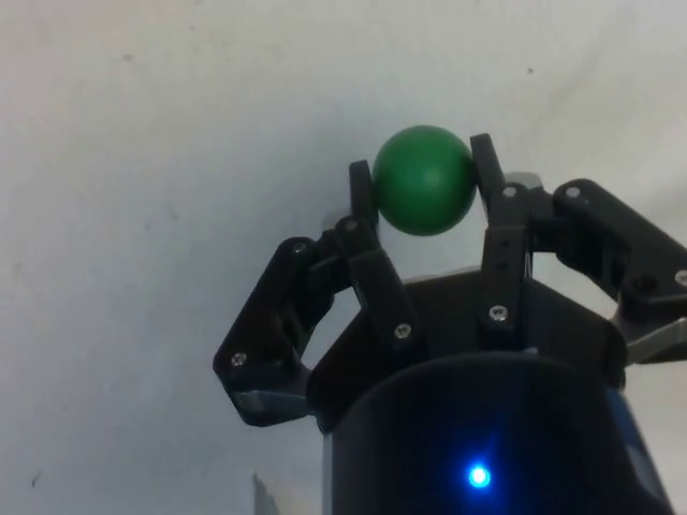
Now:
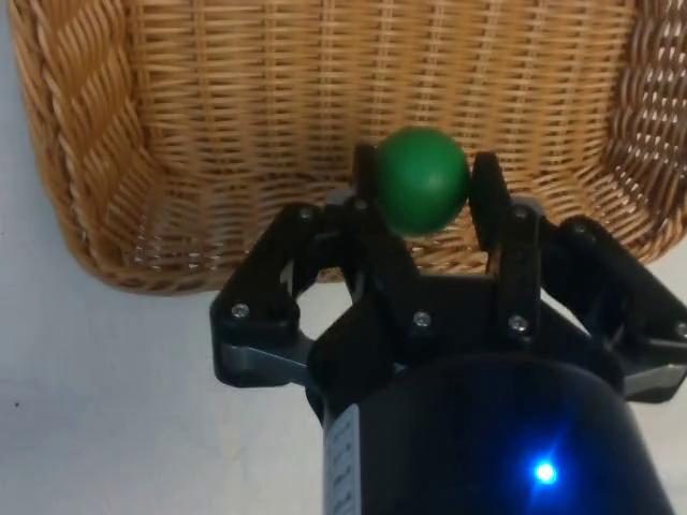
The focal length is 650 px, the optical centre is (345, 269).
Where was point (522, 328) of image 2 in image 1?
moved
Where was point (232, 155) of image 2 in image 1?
out of view
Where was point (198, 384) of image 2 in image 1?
out of view
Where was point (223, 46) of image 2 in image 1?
out of view
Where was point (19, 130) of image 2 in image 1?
out of view
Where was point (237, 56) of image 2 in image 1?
out of view
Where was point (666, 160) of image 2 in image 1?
out of view
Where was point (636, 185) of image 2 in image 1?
out of view
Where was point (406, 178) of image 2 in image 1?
moved
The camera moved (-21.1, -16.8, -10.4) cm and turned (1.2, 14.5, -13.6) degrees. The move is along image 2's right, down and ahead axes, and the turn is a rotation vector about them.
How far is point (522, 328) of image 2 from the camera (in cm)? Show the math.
In image 1: it moved, so can't triangulate
Depth by eye ≈ 13.4 cm
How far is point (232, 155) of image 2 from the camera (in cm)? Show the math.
In image 1: out of view, so can't triangulate
Depth by eye ≈ 31.1 cm
